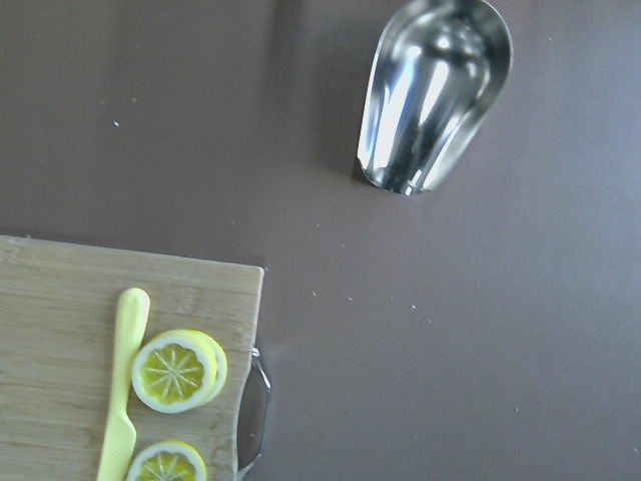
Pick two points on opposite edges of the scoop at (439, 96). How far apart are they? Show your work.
Physical size: about 9.3 cm
Opposite edges: (369, 79), (488, 109)
Size in the image = sqrt((488 - 369)^2 + (109 - 79)^2) = 123 px
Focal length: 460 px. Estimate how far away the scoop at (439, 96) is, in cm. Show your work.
Distance = focal length * physical size / size in the image = 460 * 9.3 / 123 = 34.8 cm
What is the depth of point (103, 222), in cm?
35.7
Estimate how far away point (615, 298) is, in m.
0.378
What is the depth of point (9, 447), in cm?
33.8
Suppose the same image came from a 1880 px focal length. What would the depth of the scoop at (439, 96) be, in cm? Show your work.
Distance = focal length * physical size / size in the image = 1880 * 9.3 / 123 = 142.1 cm
